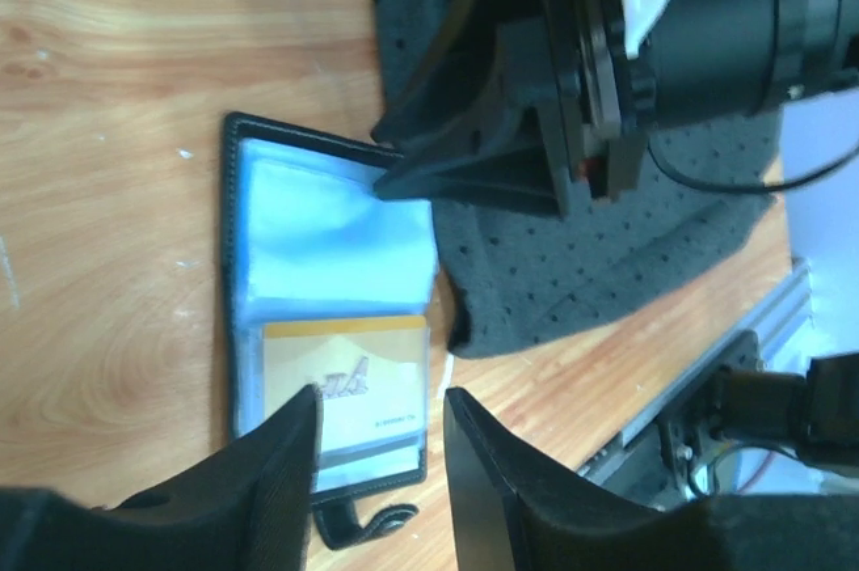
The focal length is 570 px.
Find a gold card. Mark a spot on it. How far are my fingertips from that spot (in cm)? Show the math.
Where the fingertips would meet: pixel (382, 390), depth ≈ 14.9 cm
Gold card: pixel (361, 356), depth ≈ 24.1 cm
Ahead = object depth − fingertip depth = 24.1 − 14.9 = 9.2 cm
Right of the fingertips ≈ -0.9 cm
Down from the fingertips ≈ -0.3 cm
Total distance = √(ahead² + right² + down²) = √(9.2² + (-0.9)² + (-0.3)²) = 9.2 cm
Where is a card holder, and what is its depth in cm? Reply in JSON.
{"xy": [327, 249], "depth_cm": 23.1}
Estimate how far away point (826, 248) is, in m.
0.672
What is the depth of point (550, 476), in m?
0.086
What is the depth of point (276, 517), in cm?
8.4
